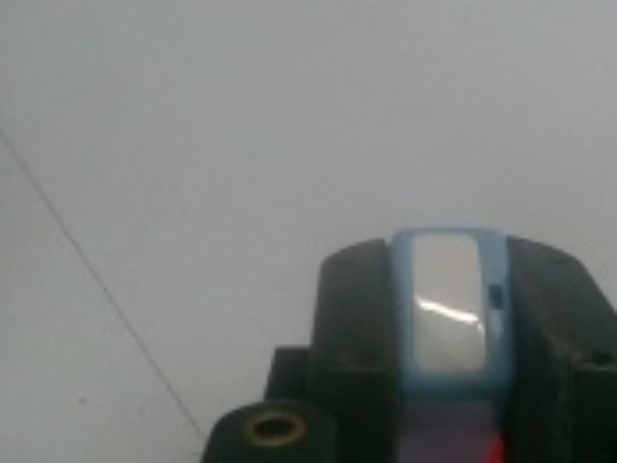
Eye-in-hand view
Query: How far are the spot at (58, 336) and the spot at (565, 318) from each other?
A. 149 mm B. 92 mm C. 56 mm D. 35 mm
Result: A
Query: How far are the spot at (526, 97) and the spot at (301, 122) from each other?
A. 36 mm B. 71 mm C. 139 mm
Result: B
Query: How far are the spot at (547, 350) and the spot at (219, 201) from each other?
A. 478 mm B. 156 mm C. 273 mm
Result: B
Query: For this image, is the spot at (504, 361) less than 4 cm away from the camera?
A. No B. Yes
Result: A
